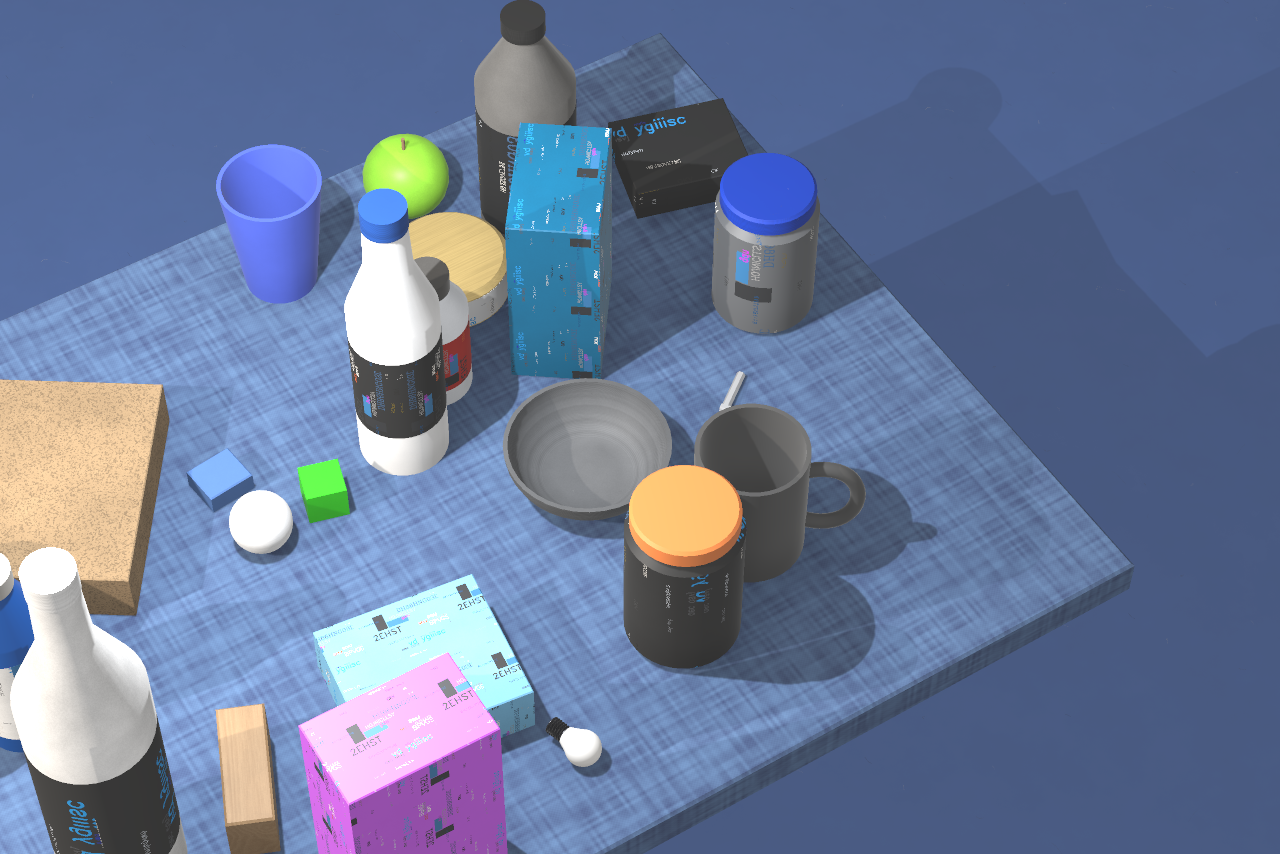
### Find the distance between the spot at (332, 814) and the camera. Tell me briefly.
About 1.64 metres.

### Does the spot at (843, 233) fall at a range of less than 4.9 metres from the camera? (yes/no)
Yes

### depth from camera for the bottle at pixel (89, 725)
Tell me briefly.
It's roughly 1.59 metres from the lens.

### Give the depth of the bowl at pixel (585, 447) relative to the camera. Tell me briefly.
Roughly 1.95 metres from the viewpoint.

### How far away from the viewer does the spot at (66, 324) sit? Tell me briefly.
Roughly 2.02 metres from the viewpoint.

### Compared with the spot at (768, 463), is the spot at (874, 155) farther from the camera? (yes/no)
Yes

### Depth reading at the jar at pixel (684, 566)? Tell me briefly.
The camera is 1.76 metres from the jar at pixel (684, 566).

